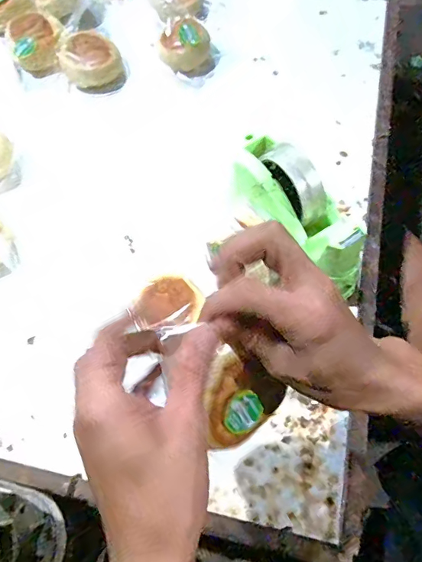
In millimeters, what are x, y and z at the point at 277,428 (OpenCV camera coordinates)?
(71, 156, 454)

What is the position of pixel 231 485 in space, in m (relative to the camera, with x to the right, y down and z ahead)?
(0.020, 0.205, 0.432)

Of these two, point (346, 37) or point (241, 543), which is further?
point (346, 37)

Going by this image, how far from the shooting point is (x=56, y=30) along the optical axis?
684 mm

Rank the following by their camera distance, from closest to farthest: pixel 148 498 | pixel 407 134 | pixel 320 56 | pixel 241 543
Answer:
pixel 148 498
pixel 241 543
pixel 320 56
pixel 407 134

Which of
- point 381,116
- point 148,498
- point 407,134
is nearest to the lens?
point 148,498

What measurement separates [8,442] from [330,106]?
623mm

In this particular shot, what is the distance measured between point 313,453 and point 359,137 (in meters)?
0.437

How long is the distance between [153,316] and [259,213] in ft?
0.531

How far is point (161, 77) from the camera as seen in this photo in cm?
67.8

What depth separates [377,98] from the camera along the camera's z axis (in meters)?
0.656

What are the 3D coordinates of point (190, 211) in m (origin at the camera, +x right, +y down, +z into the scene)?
(-0.026, -0.088, 0.550)

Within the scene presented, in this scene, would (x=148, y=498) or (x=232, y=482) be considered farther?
(x=232, y=482)

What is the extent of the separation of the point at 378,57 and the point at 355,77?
55 millimetres

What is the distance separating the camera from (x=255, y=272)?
0.817ft

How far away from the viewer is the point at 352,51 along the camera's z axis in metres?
0.700

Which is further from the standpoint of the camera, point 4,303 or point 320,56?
point 320,56

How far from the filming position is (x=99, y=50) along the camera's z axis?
0.646m

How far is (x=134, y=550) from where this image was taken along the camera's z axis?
0.197 meters

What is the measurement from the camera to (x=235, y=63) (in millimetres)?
692

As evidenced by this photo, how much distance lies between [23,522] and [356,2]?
2.979ft

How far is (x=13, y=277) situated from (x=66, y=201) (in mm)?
130

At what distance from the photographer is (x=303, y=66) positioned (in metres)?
0.692
